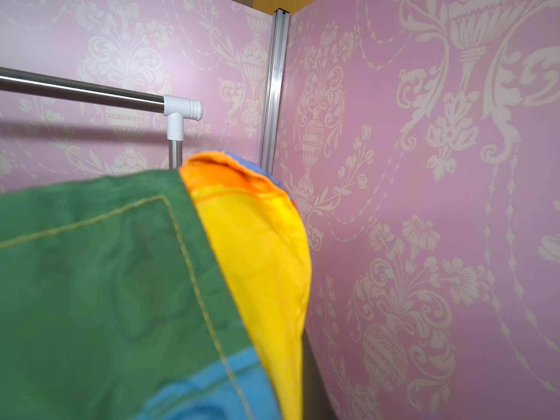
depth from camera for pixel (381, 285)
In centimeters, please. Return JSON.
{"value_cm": 36.5}
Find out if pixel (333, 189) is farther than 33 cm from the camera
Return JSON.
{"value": true}
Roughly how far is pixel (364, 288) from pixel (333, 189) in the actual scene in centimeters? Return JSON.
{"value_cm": 17.7}
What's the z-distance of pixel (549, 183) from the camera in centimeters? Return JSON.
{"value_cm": 20.0}
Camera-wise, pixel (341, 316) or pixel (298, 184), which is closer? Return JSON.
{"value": "pixel (341, 316)"}
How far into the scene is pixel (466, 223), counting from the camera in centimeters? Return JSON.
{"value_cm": 25.9}
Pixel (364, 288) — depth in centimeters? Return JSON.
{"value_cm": 39.6}
